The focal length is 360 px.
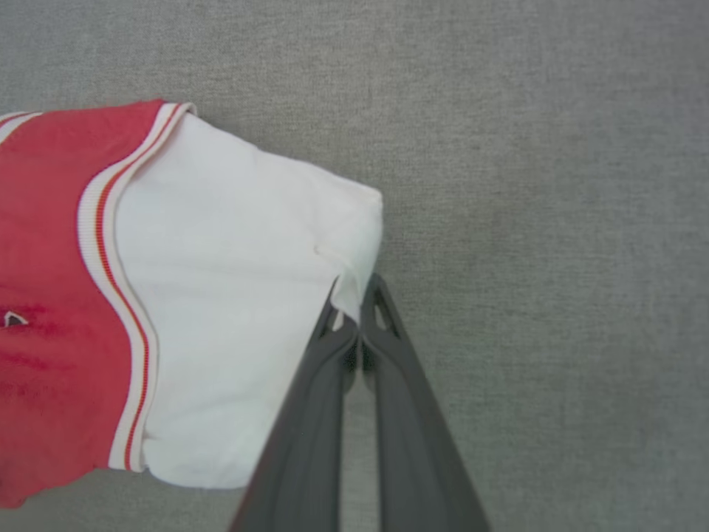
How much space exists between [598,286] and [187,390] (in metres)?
0.169

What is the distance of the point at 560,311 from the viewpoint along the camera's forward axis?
145 millimetres

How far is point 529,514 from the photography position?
146mm

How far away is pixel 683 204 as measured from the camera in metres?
0.142

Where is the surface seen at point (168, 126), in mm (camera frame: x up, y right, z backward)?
(57, -76, -144)

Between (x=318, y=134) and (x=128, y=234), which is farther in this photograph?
(x=318, y=134)

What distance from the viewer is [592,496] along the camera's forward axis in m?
0.142

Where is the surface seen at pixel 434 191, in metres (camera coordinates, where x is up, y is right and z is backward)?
(0.032, 0.034, -0.154)

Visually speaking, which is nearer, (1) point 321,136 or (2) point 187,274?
(2) point 187,274

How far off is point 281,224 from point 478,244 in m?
0.081

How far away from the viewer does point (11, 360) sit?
0.545 ft

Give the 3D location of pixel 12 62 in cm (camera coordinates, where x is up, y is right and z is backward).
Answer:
(11.6, -19.4, -19.1)

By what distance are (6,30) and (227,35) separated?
0.480ft

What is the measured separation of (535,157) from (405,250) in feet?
0.220

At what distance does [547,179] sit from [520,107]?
0.109ft

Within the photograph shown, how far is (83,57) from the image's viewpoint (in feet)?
0.603

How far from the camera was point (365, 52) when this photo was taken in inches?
6.38

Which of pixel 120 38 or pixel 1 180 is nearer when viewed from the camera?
pixel 1 180

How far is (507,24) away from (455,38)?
0.92 inches

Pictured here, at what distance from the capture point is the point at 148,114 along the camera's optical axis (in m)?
0.149

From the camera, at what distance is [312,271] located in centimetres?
12.3
